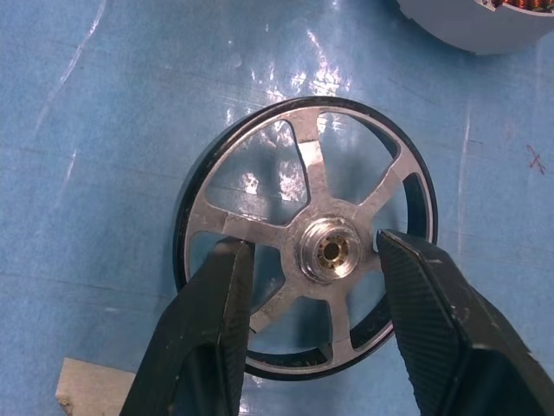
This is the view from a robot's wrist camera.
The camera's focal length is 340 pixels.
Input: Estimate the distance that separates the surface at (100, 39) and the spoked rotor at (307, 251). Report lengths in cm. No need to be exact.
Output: ~10 cm
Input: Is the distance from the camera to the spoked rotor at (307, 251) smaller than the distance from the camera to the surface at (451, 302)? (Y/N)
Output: N
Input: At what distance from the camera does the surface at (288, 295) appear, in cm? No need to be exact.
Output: ~10 cm
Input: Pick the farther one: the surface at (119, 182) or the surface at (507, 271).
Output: The surface at (507, 271)
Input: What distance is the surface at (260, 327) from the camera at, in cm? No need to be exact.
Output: ~11 cm
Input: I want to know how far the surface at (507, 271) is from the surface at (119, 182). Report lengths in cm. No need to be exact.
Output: ~15 cm
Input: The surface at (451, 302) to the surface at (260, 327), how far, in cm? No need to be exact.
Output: ~6 cm
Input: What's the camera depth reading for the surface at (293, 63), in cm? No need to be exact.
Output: ~13 cm
